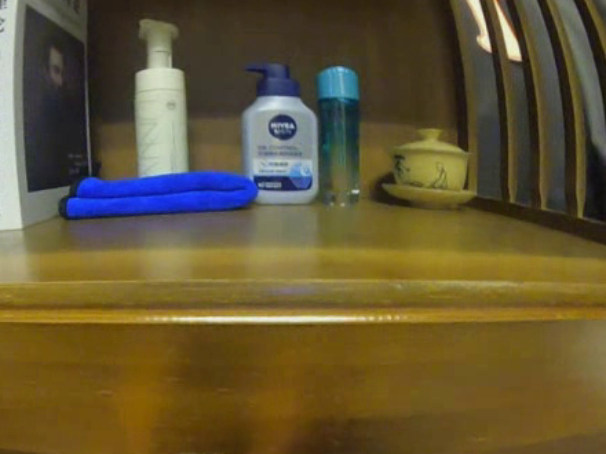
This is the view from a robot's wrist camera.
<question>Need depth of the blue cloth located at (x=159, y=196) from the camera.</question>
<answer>29.7 centimeters</answer>
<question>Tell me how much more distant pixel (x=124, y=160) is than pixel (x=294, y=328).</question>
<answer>32.0 centimeters</answer>
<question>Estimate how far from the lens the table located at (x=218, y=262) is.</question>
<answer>15.0 centimeters</answer>
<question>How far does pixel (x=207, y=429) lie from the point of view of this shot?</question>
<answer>11.8 centimeters</answer>
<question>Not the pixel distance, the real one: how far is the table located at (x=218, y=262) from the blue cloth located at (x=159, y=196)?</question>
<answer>16.7 centimeters</answer>
